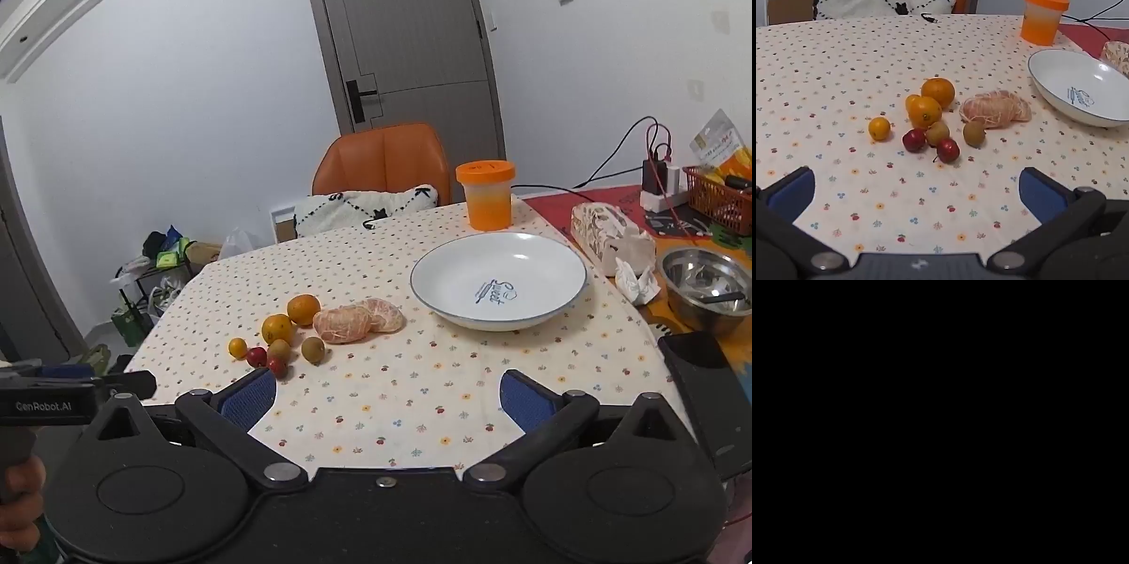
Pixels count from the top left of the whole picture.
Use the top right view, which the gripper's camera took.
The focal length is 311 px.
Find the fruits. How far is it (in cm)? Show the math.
Pixel: (927, 116)
Edge pixels: (910, 119), (939, 104)
Size in pixels = √((939 − 910)² + (119 − 104)²) = 33 px
True size ≈ 3.8 cm
Depth = focal length × true size / size in pixels = 311 × 3.8 / 33 = 35.8 cm
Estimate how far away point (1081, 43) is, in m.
0.665
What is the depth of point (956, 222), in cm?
26.6
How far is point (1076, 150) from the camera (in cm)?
35.7
